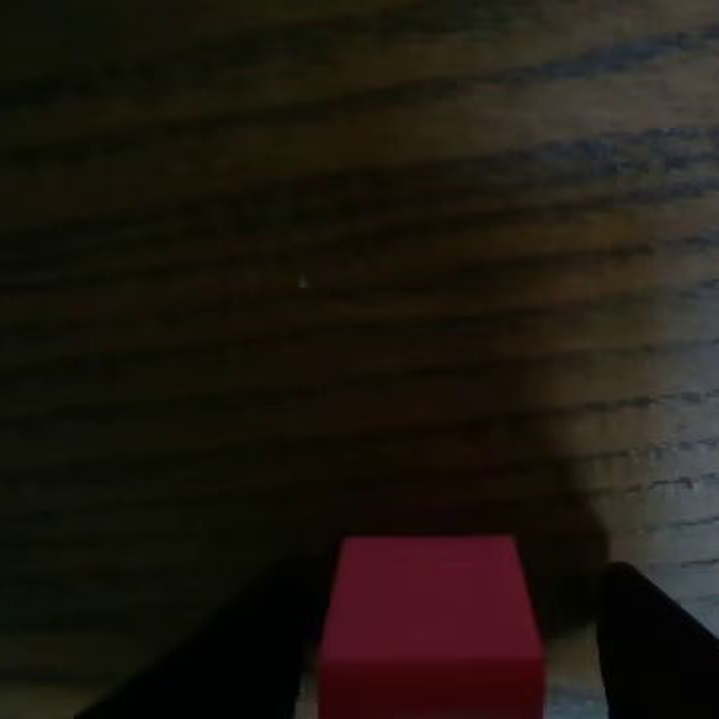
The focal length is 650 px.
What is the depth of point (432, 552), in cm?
9.2
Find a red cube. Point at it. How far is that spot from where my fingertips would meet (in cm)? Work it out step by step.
Where the fingertips would meet: pixel (446, 600), depth ≈ 9.7 cm
Red cube: pixel (432, 642), depth ≈ 7.5 cm
Ahead = object depth - fingertip depth = 7.5 - 9.7 = -2.2 cm
Right of the fingertips ≈ -0.2 cm
Down from the fingertips ≈ -0.3 cm
Distance = sqrt(ahead^2 + right^2 + down^2) = sqrt((-2.2)^2 + (-0.2)^2 + (-0.3)^2) = 2.2 cm
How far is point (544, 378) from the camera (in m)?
0.092
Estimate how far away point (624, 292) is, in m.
0.090
